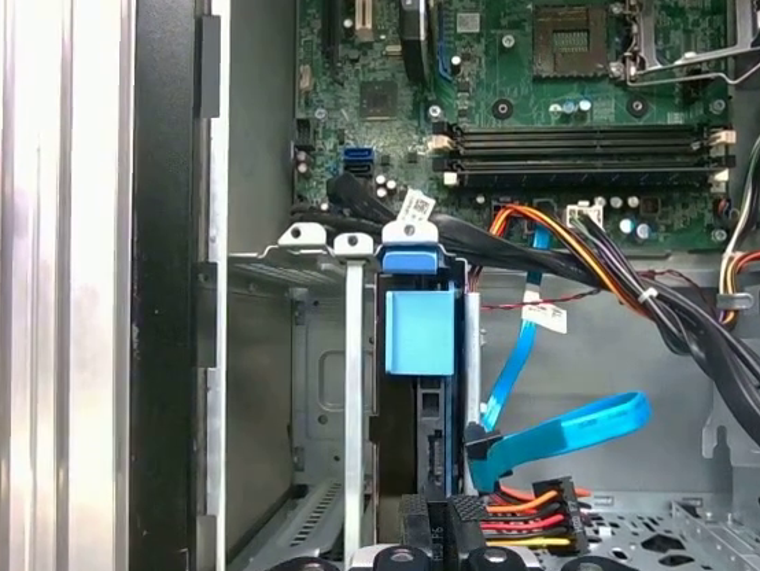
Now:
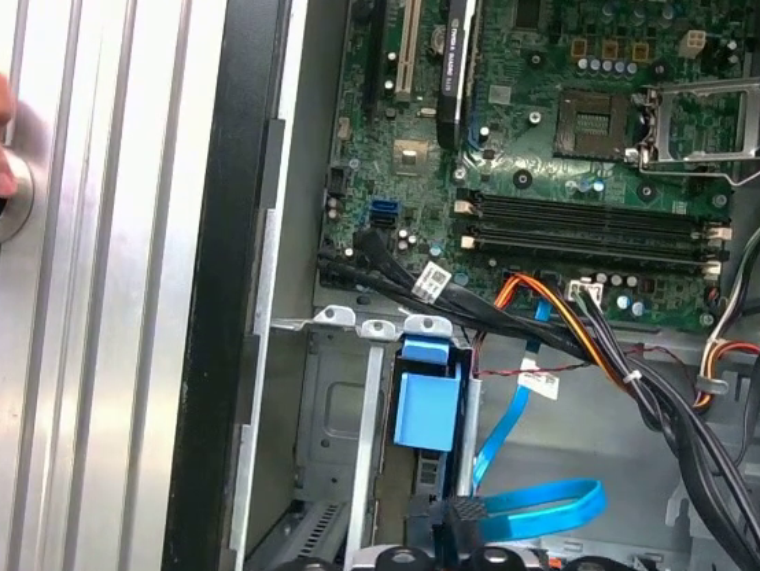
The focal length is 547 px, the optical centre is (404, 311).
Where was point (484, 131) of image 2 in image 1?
[456, 60]
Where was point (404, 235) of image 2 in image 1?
[381, 181]
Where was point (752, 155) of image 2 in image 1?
[748, 47]
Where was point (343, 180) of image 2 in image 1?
[310, 132]
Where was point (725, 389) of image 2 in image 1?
[749, 302]
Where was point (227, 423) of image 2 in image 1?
[188, 367]
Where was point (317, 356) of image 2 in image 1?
[304, 326]
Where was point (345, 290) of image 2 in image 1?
hidden
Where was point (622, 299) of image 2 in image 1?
[625, 223]
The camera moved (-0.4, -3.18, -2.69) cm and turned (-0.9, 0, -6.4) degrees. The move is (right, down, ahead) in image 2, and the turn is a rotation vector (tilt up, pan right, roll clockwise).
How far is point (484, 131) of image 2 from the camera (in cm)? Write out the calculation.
Match in image 1: (456, 60)
Lens distortion: small
Corrected for the turn = (456, 60) rotated by (0.9, 0, 6.4) degrees = (485, 57)
Shift in y = 57 - 131 = -74 px
Pixels from centre = 57 - 311 = -254 px
Depth = (focal length * move down - pixels from centre * move ahead) / shift = (547 * (-3.18) - (-254) * (-2.69)) / (-74) = (-1739.46 - 683.26) / (-74) = -2422.72 / (-74) = 32.7 cm
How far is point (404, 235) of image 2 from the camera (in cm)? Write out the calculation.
Match in image 1: (381, 181)
Lens distortion: small
Corrected for the turn = (381, 181) rotated by (0.9, 0, 6.4) degrees = (396, 170)
Shift in y = 170 - 235 = -65 px
Pixels from centre = 170 - 311 = -141 px
Depth = (focal length * move down - pixels from centre * move ahead) / shift = (547 * (-3.18) - (-141) * (-2.69)) / (-65) = (-1739.46 - 379.29) / (-65) = -2118.75 / (-65) = 32.6 cm
